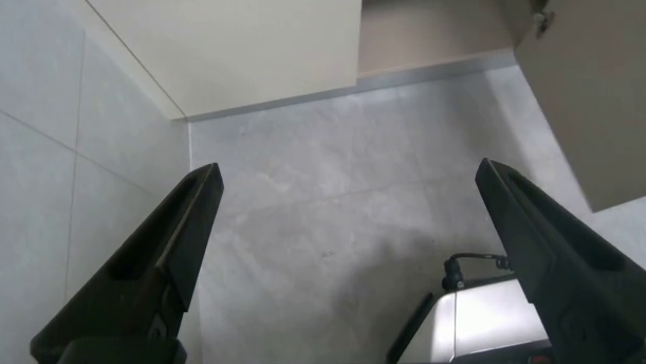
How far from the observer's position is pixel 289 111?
2.939 feet

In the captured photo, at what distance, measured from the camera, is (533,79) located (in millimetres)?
730

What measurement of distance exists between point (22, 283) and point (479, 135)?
2.875 ft

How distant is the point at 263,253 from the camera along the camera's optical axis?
31.00 inches

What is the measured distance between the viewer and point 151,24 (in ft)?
1.740

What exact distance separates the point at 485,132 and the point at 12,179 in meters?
0.882

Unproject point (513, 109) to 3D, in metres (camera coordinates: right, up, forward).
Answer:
(0.475, 0.181, 0.872)

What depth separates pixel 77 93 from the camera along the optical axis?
19.24 inches

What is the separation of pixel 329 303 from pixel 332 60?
500mm

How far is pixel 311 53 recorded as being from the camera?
65.8 centimetres

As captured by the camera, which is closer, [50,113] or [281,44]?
[50,113]

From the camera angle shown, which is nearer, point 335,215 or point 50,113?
point 50,113

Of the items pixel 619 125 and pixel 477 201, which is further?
pixel 477 201

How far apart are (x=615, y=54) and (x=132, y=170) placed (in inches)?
31.71

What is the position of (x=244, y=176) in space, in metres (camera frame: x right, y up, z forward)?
(-0.189, 0.015, 0.846)

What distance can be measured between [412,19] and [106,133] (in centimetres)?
66.4

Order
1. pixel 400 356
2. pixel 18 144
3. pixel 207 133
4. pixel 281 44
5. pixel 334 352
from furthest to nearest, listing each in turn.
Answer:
1. pixel 207 133
2. pixel 334 352
3. pixel 281 44
4. pixel 400 356
5. pixel 18 144

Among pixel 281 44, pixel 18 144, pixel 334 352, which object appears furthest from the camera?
pixel 334 352

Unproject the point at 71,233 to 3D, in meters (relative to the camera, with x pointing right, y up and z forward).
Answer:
(-0.309, -0.063, 0.429)

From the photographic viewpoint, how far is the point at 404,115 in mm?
879

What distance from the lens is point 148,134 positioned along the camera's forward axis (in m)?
0.667

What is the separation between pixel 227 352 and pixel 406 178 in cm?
55.0

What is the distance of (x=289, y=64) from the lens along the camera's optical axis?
2.214ft
